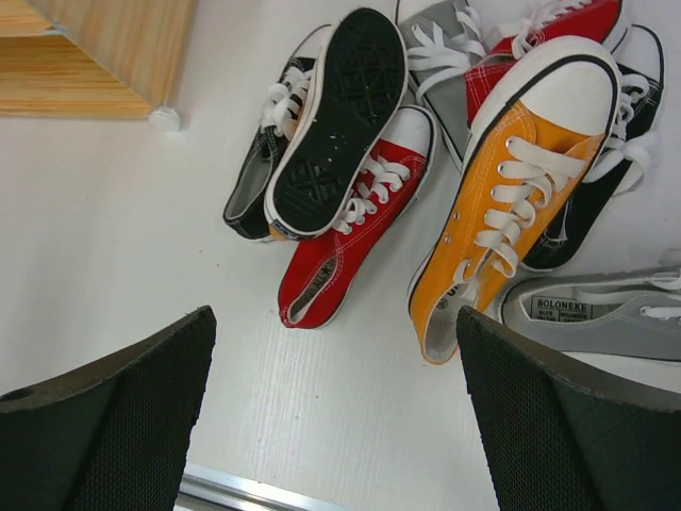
### Between the spot at pixel (182,488) and the spot at pixel (413,368), what's the distance? (Unit: cm) Just the number.
26.7

### Camera distance of the spot at pixel (177,385)? (Unit: cm) Just the number.
11.3

### What distance is the spot at pixel (245,369) from the camera at? (Unit: cm) Just the number.
43.2

### Work out how far the spot at pixel (460,136) is from the camera's viewpoint. (Unit: cm) Just the number.
39.7

### Looking at this photo, what's the depth of the spot at pixel (177,400)? (Unit: cm) Just the number.
11.3

### Depth estimate for the spot at pixel (413,368), please. (Unit: cm) Just the number.
39.8

### Please tell me the depth of the spot at pixel (382,199) as seen from the camera. (Unit: cm) Just the number.
38.1

